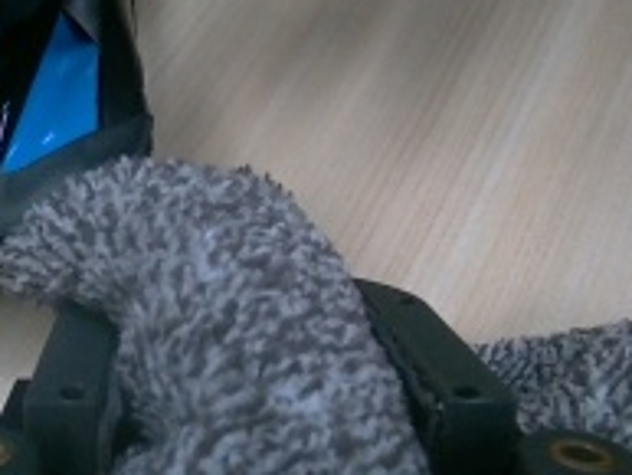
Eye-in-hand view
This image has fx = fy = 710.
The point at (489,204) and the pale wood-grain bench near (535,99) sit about 3.1 centimetres from each other.
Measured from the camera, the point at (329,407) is 6.8 centimetres away.
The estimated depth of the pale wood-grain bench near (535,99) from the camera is 16.9 centimetres.
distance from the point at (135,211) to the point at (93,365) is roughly 1.8 centimetres
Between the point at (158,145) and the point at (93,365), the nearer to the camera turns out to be the point at (93,365).
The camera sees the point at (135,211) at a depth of 7.8 centimetres.
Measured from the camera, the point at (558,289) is 14.7 centimetres away.
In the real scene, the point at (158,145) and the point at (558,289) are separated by 8.2 centimetres, point to point.
